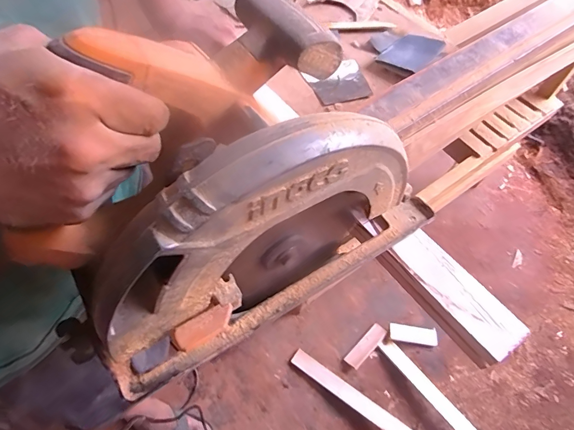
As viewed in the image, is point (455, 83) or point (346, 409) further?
point (346, 409)

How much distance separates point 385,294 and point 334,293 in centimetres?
16.6

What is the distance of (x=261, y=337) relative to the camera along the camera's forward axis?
1122 millimetres

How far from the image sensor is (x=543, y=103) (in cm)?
110.2

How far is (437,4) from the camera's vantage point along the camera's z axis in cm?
215.1

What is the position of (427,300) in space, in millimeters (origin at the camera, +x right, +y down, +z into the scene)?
(123, 74, 322)

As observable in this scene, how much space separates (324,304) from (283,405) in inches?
12.63

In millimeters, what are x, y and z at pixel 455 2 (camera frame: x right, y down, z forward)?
(959, -1209, 2100)

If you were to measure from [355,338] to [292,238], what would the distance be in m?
0.954

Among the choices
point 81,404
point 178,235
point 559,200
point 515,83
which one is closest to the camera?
point 178,235

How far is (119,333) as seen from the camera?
19.8 centimetres

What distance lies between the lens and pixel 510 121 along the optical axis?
3.470 feet

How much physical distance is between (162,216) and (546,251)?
1.539 meters

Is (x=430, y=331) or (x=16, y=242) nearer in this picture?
(x=16, y=242)

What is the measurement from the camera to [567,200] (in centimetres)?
143.4

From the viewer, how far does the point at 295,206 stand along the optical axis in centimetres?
21.3

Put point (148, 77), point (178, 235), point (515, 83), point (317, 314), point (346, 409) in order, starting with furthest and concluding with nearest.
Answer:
point (317, 314) → point (346, 409) → point (515, 83) → point (148, 77) → point (178, 235)

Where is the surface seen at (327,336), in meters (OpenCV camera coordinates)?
(0.126, 0.375, 1.137)

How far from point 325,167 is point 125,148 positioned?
106 mm

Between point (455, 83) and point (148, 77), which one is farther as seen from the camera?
point (455, 83)

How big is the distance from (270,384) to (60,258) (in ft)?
3.019

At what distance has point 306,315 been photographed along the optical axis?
3.823 ft

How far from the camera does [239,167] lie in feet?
0.576
